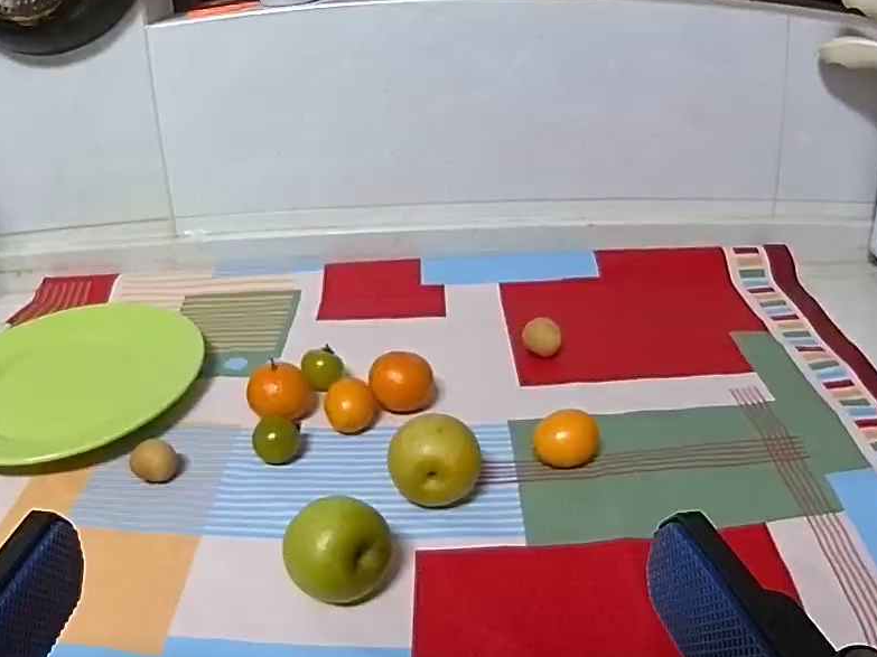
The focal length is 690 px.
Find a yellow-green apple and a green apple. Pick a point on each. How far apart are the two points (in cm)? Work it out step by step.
Yellow-green apple: at (435, 459), depth ≈ 34.4 cm
Green apple: at (339, 548), depth ≈ 29.0 cm
Offset in the image plane ≈ 5.5 cm
Depth offset = 34.4 - 29.0 = 5.4 cm
Total distance = √(offset in the image plane² + depth offset²) = √(5.5² + 5.4²) = 7.7 cm
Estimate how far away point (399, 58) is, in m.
0.573
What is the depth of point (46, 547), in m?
0.094
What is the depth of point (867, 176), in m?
0.575
